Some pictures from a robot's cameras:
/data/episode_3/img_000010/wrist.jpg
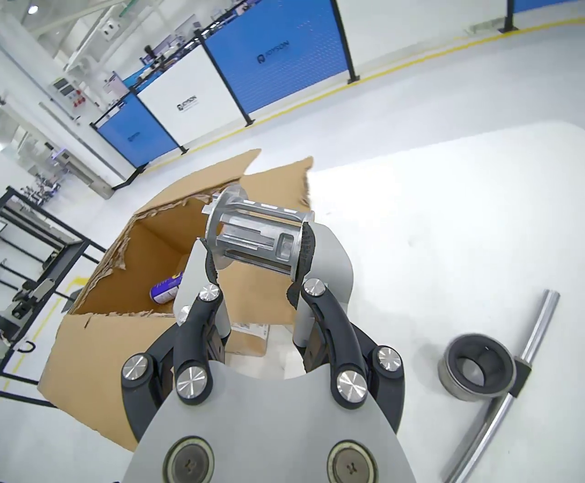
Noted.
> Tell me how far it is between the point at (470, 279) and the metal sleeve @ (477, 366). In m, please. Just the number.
0.103
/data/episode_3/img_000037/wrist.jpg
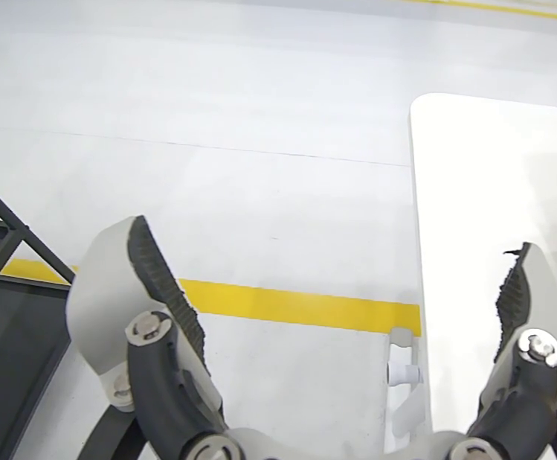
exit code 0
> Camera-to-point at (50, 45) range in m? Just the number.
2.000
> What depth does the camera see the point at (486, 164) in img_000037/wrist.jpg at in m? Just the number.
0.366
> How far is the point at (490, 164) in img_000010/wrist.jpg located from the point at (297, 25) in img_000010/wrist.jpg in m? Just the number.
2.600
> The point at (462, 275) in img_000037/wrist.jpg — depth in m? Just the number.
0.286
